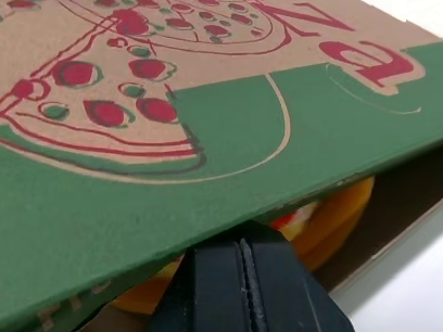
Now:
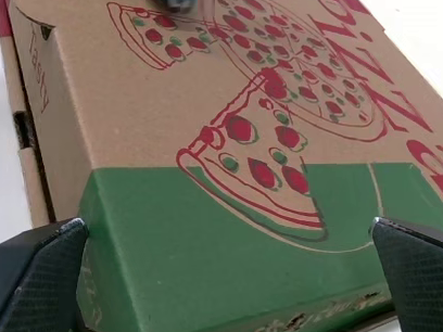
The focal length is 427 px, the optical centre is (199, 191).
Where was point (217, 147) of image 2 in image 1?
[38, 98]
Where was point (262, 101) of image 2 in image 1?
[111, 41]
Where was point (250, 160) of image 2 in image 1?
[87, 102]
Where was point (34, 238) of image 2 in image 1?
on the gripper
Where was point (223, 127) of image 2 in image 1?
[49, 76]
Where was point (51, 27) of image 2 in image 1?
out of view
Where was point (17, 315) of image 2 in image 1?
on the gripper
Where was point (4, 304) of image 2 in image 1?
on the gripper
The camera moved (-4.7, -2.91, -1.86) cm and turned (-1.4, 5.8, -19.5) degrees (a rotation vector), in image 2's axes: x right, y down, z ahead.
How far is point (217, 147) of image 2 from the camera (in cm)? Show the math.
Same point in image 1: (38, 98)
Lens distortion: small
Corrected for the turn = (38, 98) rotated by (1.4, -5.8, 19.5) degrees = (31, 25)
Disparity in x = 31 − 217 = -186 px
Pixels from centre = 31 − 199 = -168 px
Depth = (focal length × move right − pixels from centre × move ahead) / disparity = (427 × (-4.7) − (-168) × (-1.86)) / (-186) = (-2006.9 − 312.48) / (-186) = -2319.38 / (-186) = 12.5 cm
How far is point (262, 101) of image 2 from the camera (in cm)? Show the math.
Same point in image 1: (111, 41)
Lens distortion: small
Corrected for the turn = (111, 41) rotated by (1.4, -5.8, 19.5) degrees = (124, -3)
Disparity in x = 124 − 262 = -138 px
Pixels from centre = 124 − 199 = -75 px
Depth = (focal length × move right − pixels from centre × move ahead) / disparity = (427 × (-4.7) − (-75) × (-1.86)) / (-138) = (-2006.9 − 139.5) / (-138) = -2146.4 / (-138) = 15.6 cm
